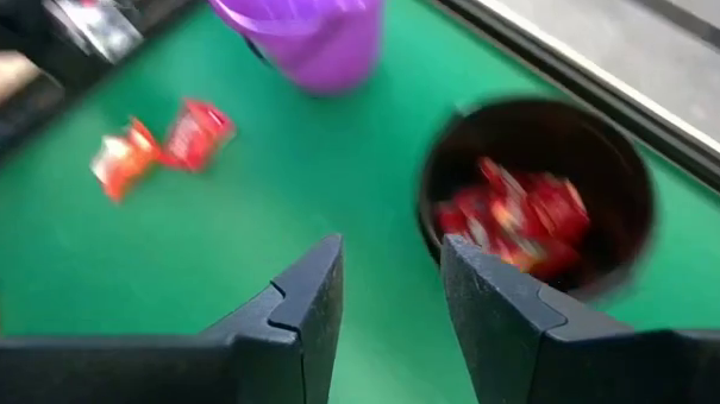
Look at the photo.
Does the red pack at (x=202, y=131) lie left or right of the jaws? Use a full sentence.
The lateral correction needed for the red pack at (x=202, y=131) is to the left.
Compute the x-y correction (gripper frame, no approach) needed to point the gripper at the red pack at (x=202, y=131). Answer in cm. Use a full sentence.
The in-plane displacement from the gripper axis to the red pack at (x=202, y=131) amounts to 18.8 centimeters left and 3.2 centimeters down.
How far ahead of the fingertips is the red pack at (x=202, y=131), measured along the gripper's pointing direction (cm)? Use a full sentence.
For the fingertips to be even with the red pack at (x=202, y=131), the arm must advance 31.7 centimeters.
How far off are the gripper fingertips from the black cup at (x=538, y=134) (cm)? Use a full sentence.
The gap from the gripper tips to the black cup at (x=538, y=134) is around 23.6 centimeters.
